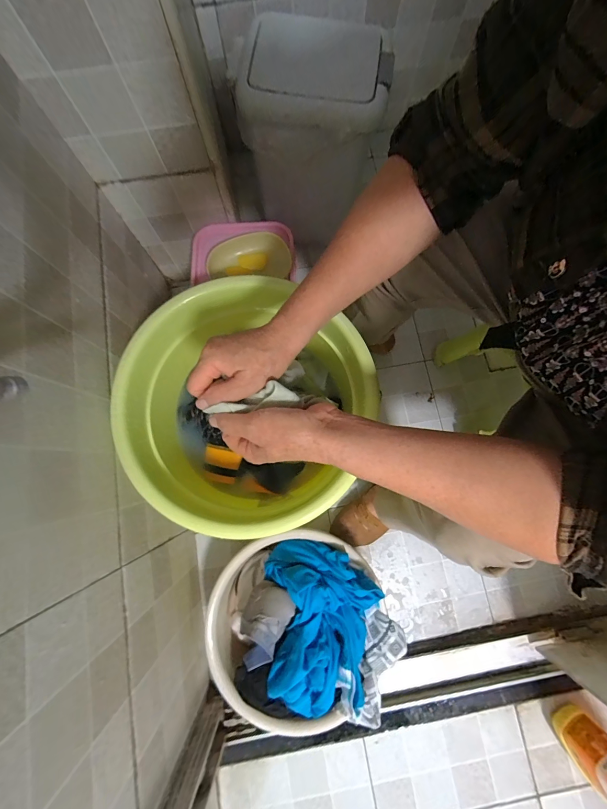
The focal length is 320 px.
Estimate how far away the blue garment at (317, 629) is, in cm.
53.9
